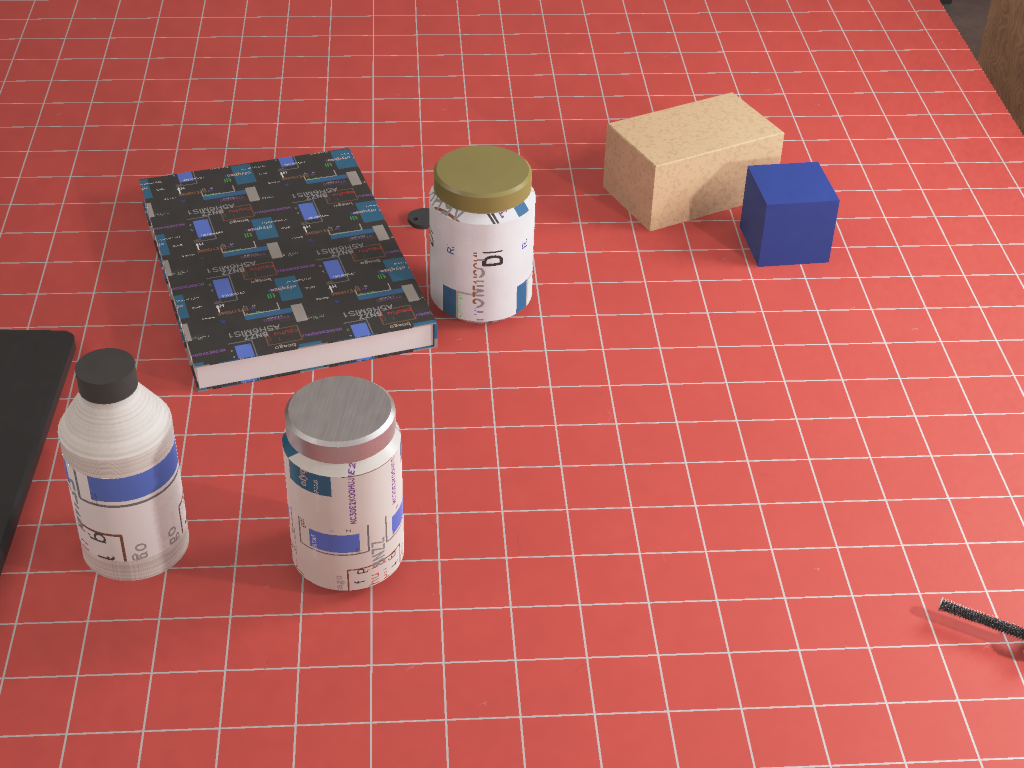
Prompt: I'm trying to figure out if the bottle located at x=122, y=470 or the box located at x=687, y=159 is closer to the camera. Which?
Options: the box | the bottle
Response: the bottle

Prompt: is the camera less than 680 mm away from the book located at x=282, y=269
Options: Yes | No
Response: No

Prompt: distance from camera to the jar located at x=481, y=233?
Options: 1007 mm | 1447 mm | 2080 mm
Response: 1007 mm

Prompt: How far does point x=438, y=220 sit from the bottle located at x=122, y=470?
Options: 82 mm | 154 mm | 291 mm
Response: 291 mm

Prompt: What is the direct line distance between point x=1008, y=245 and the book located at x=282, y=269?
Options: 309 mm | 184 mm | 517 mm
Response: 517 mm

